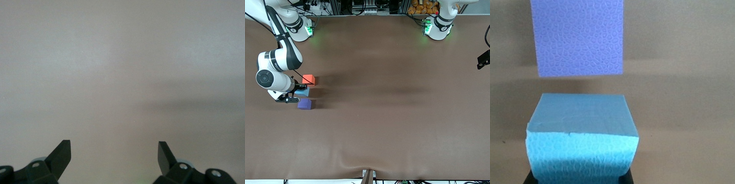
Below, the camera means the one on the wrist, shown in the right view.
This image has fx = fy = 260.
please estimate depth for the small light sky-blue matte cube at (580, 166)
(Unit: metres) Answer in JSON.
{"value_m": 0.130}
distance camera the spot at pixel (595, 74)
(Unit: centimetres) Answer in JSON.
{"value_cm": 18.1}
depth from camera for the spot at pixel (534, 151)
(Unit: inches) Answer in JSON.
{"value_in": 5.0}
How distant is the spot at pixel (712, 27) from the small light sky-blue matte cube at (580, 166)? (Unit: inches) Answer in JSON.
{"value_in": 7.0}
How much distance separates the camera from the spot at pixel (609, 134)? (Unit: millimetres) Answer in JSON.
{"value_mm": 127}
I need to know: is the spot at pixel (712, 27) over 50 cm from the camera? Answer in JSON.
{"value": false}
